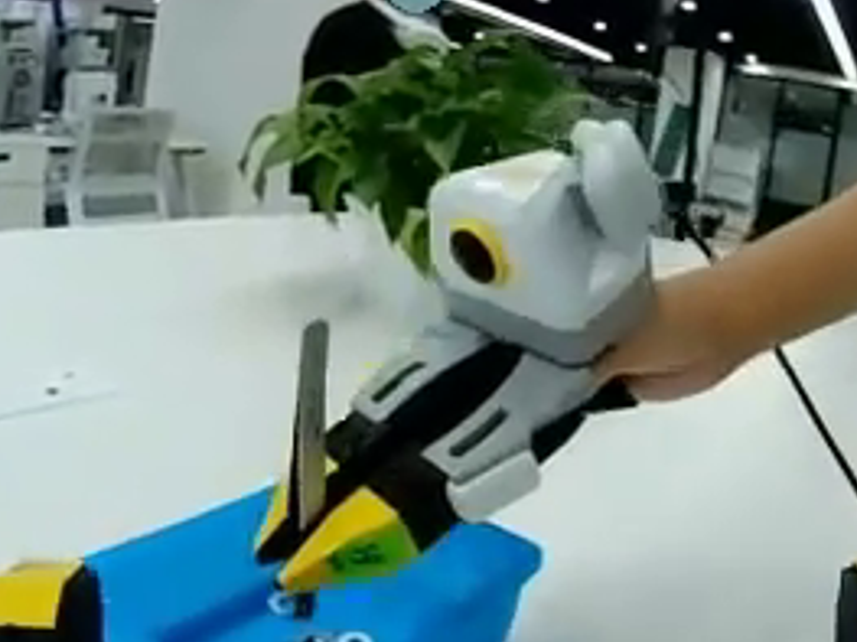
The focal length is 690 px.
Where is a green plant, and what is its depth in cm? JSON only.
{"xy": [373, 135], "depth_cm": 71.7}
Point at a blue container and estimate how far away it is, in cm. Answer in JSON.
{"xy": [193, 637], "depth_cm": 25.0}
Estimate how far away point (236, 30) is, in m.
3.150
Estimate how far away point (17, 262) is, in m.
0.750
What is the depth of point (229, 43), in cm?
317.6
